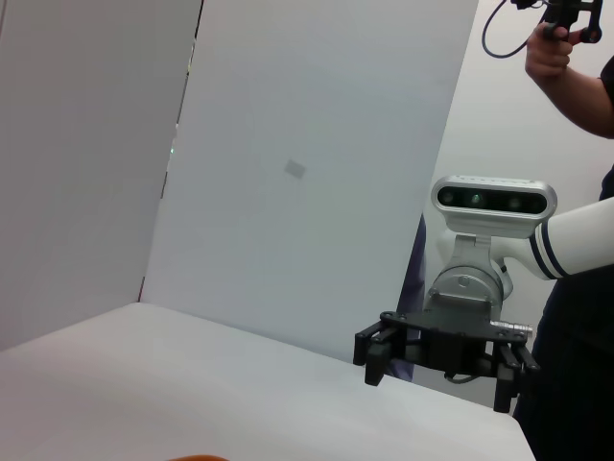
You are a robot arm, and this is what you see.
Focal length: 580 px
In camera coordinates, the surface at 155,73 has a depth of 85 cm.
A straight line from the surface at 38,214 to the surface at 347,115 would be 47 cm long.
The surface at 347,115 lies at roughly 91 cm from the camera.
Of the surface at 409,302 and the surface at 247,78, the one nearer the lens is the surface at 247,78.
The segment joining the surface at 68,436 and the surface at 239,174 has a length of 51 cm.
